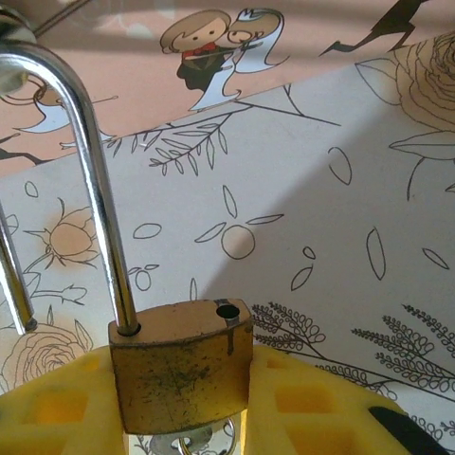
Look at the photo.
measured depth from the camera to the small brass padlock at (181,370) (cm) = 7.5
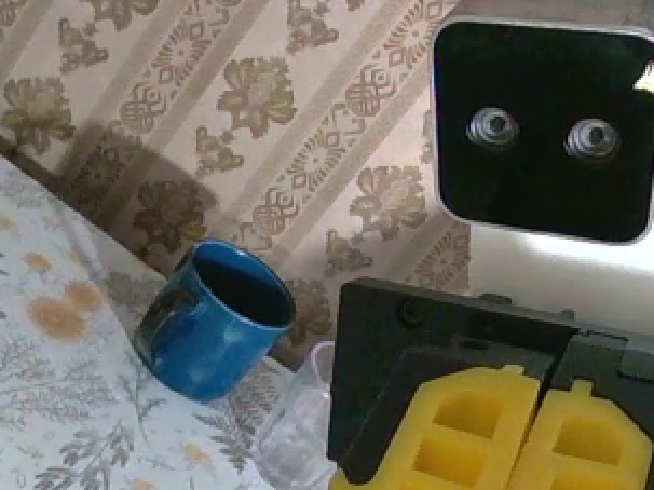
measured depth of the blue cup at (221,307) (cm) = 55.5
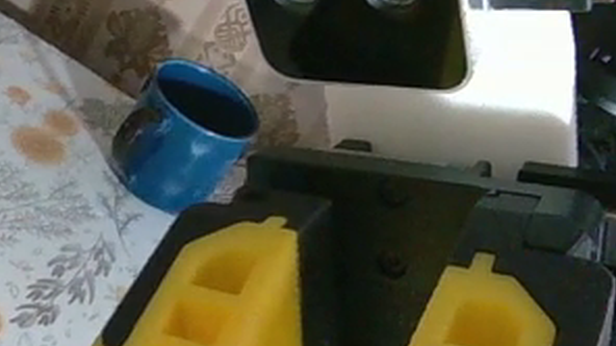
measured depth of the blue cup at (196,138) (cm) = 56.6
